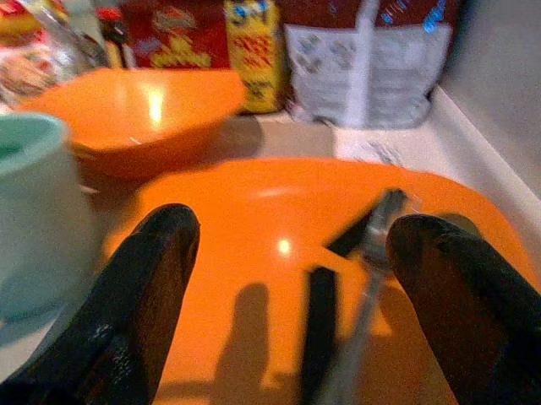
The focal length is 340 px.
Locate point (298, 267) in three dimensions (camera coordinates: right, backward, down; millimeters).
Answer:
(15, -179, 36)

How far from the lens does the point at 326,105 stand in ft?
1.121

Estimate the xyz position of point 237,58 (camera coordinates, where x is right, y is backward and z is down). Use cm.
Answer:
(-3.4, -35.4, -14.6)

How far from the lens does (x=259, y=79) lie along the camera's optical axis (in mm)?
361

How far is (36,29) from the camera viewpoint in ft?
1.291

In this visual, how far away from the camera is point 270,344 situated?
144 mm

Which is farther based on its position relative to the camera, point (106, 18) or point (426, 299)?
point (106, 18)

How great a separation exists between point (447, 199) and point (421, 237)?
14.0 centimetres

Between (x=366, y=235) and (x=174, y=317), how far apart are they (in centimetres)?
13.7

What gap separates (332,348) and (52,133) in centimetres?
16.4

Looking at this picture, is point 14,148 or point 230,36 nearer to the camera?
point 14,148

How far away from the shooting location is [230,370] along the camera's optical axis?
0.443 feet

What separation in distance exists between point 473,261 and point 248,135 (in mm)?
287

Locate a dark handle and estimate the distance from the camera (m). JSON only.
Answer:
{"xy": [319, 325], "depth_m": 0.151}

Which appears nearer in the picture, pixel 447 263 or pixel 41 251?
pixel 447 263

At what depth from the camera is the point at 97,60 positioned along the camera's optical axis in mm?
458

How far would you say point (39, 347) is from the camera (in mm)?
150

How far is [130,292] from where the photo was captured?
0.203 feet
